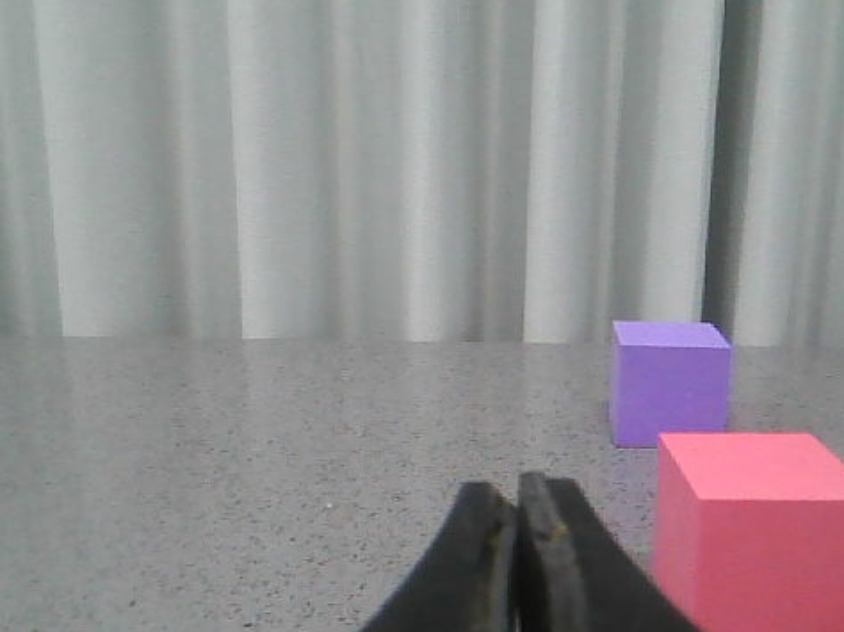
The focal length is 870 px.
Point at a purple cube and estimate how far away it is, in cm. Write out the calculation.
Location: (668, 365)
Opposite edges: (613, 383), (729, 385)
Size in the image = sqrt((729 - 613)^2 + (385 - 383)^2) = 116 px
Actual size: about 6.4 cm
Distance from the camera = focal length * actual size / size in the image = 870 * 6.4 / 116 = 48.0 cm
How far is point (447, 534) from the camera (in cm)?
10.3
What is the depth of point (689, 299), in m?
0.723
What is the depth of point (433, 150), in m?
0.686
